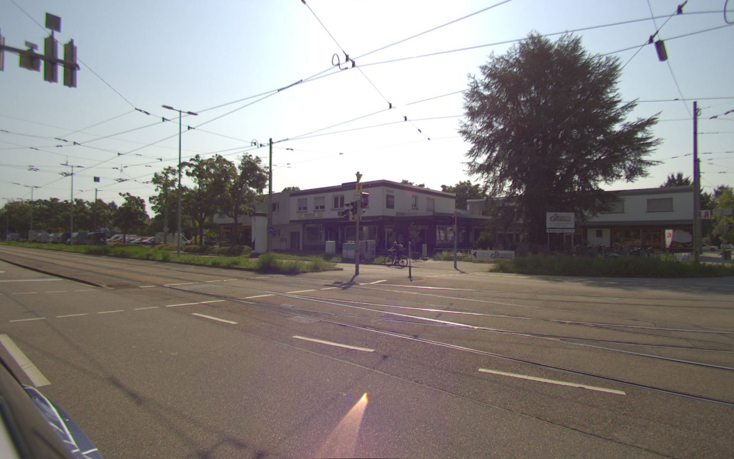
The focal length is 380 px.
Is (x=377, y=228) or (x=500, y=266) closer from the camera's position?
(x=500, y=266)

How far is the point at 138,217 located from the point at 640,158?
70.3 m

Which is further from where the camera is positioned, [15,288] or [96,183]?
[96,183]

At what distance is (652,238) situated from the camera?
41327 millimetres

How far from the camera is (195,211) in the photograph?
42.1m

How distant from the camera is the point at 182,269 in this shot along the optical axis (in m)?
20.5

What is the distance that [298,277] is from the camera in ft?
54.0

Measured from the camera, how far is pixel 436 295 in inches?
442

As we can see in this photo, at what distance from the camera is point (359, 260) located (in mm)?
28987

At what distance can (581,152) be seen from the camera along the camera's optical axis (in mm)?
32280

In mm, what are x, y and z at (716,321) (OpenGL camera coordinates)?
(7138, -1814, -7655)

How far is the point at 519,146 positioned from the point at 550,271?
1652cm

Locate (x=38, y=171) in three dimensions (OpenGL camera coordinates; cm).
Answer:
(-1974, 335, -2333)

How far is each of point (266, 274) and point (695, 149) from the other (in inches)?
1230

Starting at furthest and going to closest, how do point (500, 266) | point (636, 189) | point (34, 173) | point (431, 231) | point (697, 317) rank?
1. point (636, 189)
2. point (431, 231)
3. point (34, 173)
4. point (500, 266)
5. point (697, 317)

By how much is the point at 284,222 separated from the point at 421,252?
17.5 m

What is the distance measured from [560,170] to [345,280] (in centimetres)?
2198

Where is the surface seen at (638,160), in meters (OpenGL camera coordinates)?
(21.28, 5.08, -29.32)

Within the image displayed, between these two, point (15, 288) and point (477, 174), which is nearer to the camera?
point (15, 288)

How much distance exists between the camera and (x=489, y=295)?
11.2 metres

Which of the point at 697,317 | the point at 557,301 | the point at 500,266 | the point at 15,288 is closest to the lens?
the point at 697,317

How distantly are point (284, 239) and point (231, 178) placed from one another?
10608mm

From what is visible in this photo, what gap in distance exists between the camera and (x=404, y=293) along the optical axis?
11.6m
